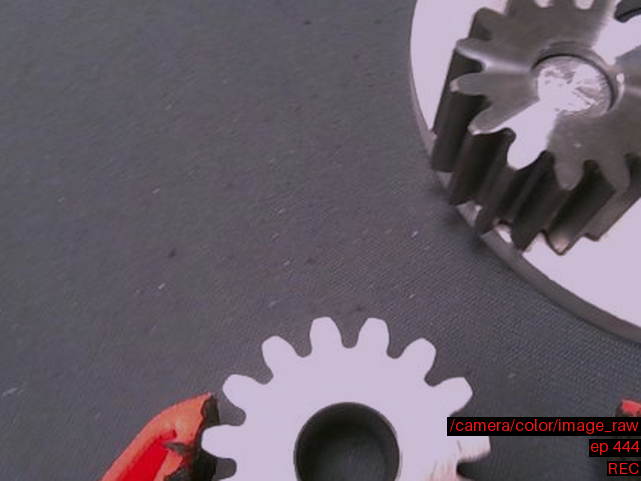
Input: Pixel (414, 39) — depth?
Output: 5.5 inches
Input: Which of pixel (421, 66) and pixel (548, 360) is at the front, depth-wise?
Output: Pixel (548, 360)
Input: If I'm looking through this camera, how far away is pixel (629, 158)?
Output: 3.7 inches
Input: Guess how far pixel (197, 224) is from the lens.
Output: 5.1 inches
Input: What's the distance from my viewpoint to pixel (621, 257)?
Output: 4.6 inches
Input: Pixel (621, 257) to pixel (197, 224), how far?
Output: 3.5 inches
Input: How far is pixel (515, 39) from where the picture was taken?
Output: 4.1 inches
